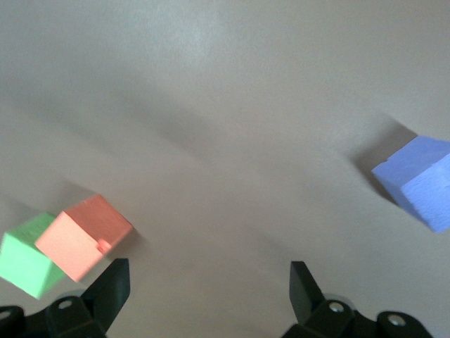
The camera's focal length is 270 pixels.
With the violet-blue cube at (415, 175) as reference, answer right or left: where is the orange cube at (89, 228) in the image?
left
Image-space vertical direction needed to move the orange cube at (89, 228) onto the violet-blue cube at (415, 175): up or down?
up
Would a 6cm forward shift leave the gripper's fingertips short of the orange cube at (89, 228)? (Y/N)
Y
Would advancing the gripper 10cm along its pointing direction carry the fingertips beyond the point level with the violet-blue cube at (415, 175)? (Y/N)
Y
